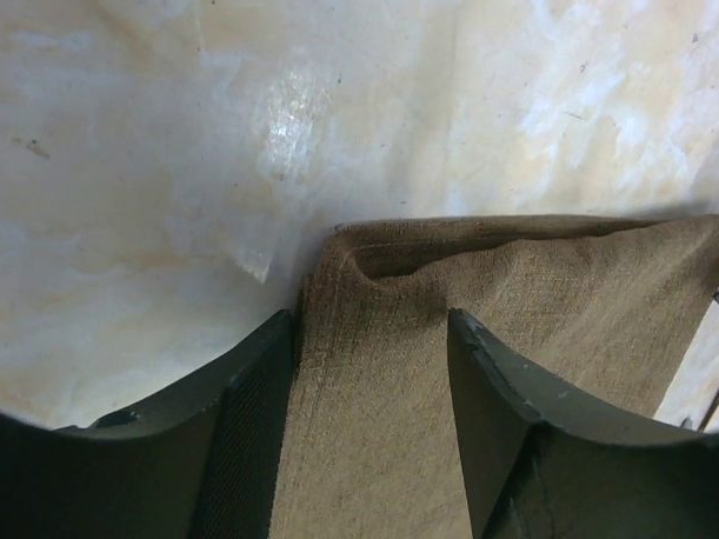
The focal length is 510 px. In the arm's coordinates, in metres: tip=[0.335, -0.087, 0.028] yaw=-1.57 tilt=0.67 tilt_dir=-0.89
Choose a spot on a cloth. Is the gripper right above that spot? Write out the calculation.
Cloth: pixel (587, 288)
Going straight down, the gripper lands at: (359, 313)
Error right in the image ≈ 0.101 m
Error up in the image ≈ -0.018 m (measured parallel to the ground, though from here the point appears above the landing spot)
Image right, in the arm's axes = (cos(yaw), sin(yaw)) = (cos(-1.57), sin(-1.57)) = (0.001, -1.000)
Image up, in the arm's axes = (-sin(yaw), cos(yaw)) = (1.000, 0.001)
Move = error right × image right + error up × image up = 0.101 × (0.001, -1.000) + (-0.018) × (1.000, 0.001) = (-0.018, -0.101) m
Goal = tip + move = (0.335, -0.087) + (-0.018, -0.101) = (0.317, -0.188) m
Distance to move = √((-0.018)² + (-0.101)²) = 0.103 m
Lined up (within 0.02 m)? 0.103 ≥ 0.02, so no
